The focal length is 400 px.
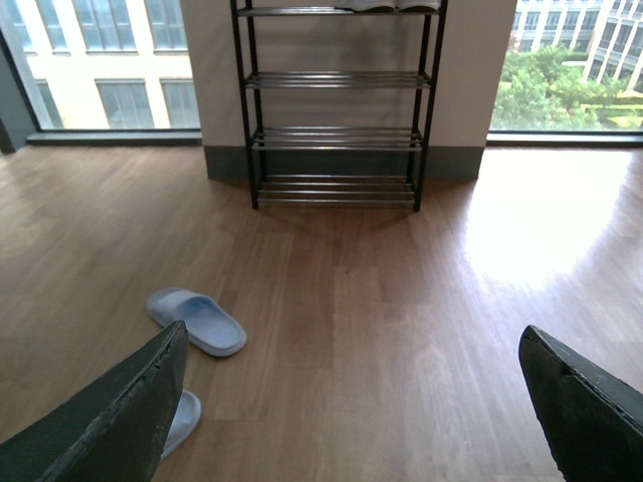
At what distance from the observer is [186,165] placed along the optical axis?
1547 mm

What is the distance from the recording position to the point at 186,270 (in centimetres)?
96.1

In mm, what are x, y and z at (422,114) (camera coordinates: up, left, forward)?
(421, -323, 1283)

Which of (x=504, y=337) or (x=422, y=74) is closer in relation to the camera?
(x=504, y=337)

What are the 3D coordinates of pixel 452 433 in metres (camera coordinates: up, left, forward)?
(-0.289, -0.201, 0.612)

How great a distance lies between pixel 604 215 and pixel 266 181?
106.8cm

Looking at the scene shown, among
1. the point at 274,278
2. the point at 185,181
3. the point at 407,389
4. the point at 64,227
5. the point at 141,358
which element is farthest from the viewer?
the point at 185,181

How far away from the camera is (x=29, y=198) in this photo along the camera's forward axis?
1.306m

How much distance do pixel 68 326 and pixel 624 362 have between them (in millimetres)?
1066

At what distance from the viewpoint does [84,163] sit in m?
1.570

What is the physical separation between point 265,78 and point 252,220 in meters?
0.417

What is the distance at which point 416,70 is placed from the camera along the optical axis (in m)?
1.187

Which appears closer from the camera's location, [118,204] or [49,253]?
[49,253]

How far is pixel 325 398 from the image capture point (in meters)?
0.668

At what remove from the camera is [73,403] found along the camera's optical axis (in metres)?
0.069

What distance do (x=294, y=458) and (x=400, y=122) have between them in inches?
41.45

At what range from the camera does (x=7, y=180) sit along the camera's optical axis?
143.7cm

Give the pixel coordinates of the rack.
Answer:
(336, 136)
